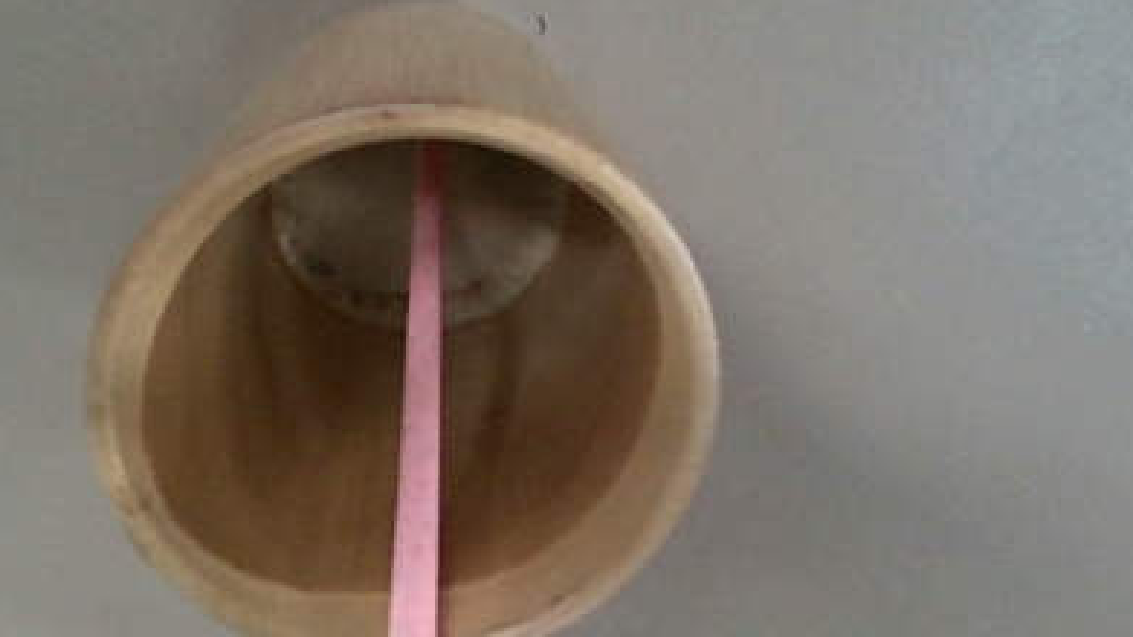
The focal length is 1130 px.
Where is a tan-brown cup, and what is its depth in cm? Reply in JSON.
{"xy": [244, 360], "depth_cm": 18.4}
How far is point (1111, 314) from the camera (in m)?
0.273
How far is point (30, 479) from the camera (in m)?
0.279
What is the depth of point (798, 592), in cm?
30.5
